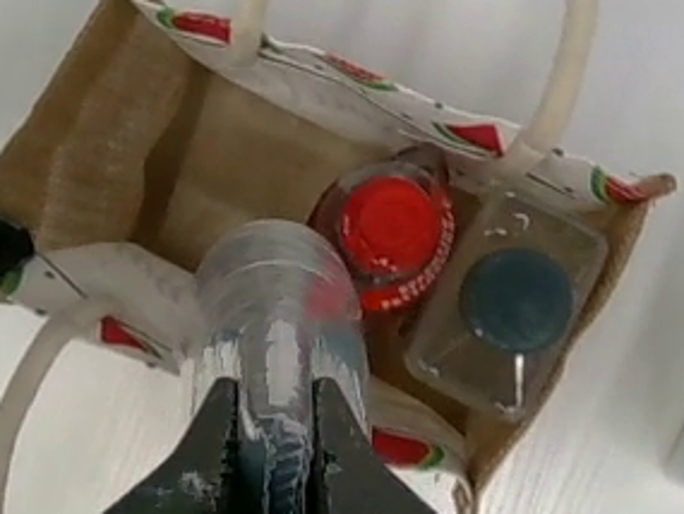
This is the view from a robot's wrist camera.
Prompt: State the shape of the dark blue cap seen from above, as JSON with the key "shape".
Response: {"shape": "round"}

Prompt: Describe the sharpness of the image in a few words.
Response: Slightly blurry, with soft detail

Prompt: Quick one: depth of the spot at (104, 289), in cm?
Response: 36.5 cm.

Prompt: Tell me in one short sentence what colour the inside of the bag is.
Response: The inside of the bag is brown.

